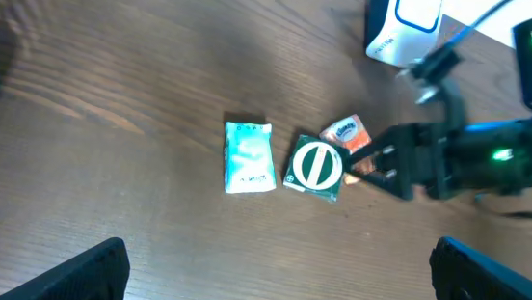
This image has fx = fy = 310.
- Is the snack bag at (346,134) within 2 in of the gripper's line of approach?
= No.
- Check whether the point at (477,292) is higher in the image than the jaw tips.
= No.
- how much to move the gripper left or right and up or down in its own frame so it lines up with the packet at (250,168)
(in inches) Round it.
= 1 left, 4 down
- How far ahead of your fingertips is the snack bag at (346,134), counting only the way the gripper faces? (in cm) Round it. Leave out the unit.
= 29
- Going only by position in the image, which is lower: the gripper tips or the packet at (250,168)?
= The gripper tips.
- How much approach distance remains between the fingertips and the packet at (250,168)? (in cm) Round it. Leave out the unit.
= 22
